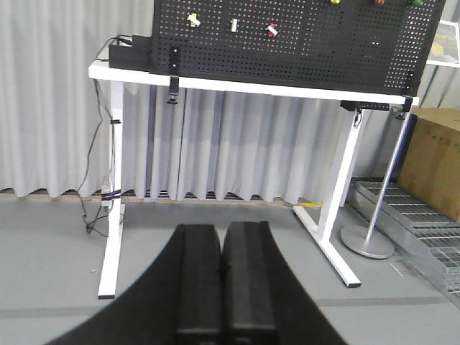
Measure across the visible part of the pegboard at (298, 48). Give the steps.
Physical span ≈ 98.1 cm
Opposite edges: (153, 48), (429, 48)
Apparent span = 429 − 153 = 276 px
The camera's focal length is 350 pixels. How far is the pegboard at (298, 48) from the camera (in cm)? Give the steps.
Depth = focal length × physical span / apparent span = 350 × 98.1 / 276 = 124.4 cm
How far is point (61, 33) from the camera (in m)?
1.696
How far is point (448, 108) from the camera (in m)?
2.369
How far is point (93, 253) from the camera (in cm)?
155.9
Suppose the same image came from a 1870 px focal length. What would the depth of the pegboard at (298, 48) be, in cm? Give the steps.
Depth = focal length × physical span / apparent span = 1870 × 98.1 / 276 = 664.7 cm
